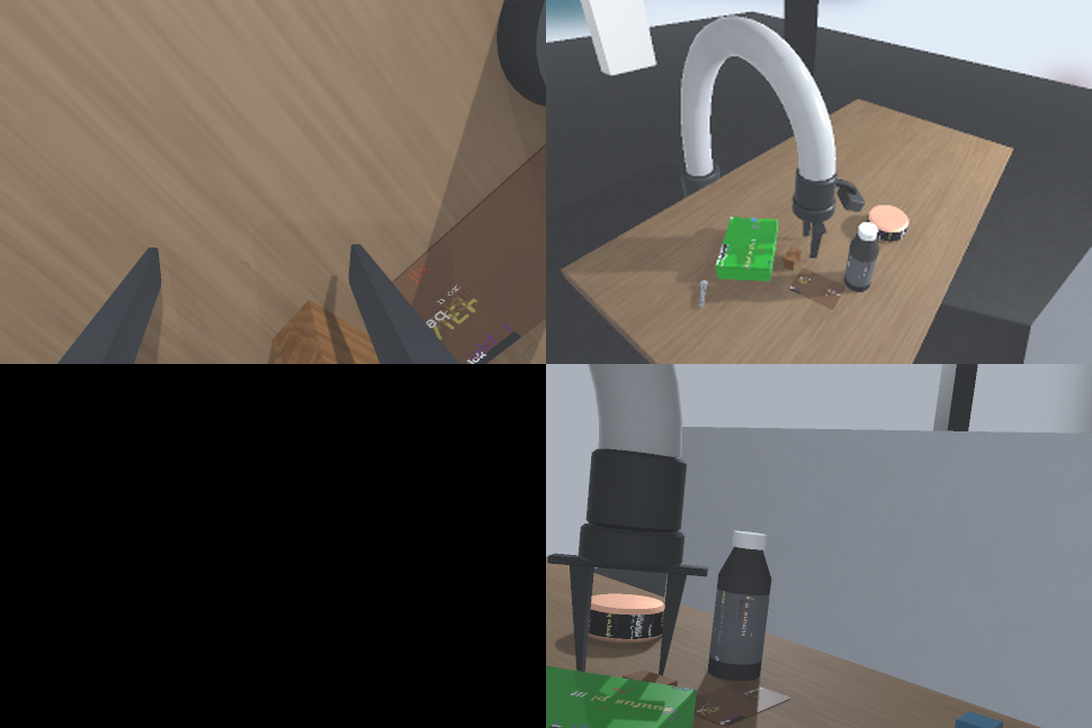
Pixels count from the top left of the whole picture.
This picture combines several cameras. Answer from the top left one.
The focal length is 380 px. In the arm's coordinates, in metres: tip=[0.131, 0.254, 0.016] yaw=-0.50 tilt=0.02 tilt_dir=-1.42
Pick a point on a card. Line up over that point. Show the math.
Card: at (520, 249)
Where the gripper would land: (254, 245)
Offset right in the image ~ 0.087 m
Offset up in the image ~ -0.004 m
Image right, in the arm's axes = (cos(yaw), sin(yaw)) = (cos(-0.50), sin(-0.50)) = (0.878, -0.479)
Image up, in the arm's axes = (-sin(yaw), cos(yaw)) = (0.479, 0.878)
Move = offset right * image right + offset up * image up = 0.087 * (0.878, -0.479) + (-0.004) * (0.479, 0.878) = (0.074, -0.045) m
Target = tip + move = (0.131, 0.254) + (0.074, -0.045) = (0.205, 0.209) m
Length of the move = sqrt(0.074**2 + (-0.045)**2) = 0.087 m
Lined up already (within 0.02 m)? 0.087 >= 0.02, so no
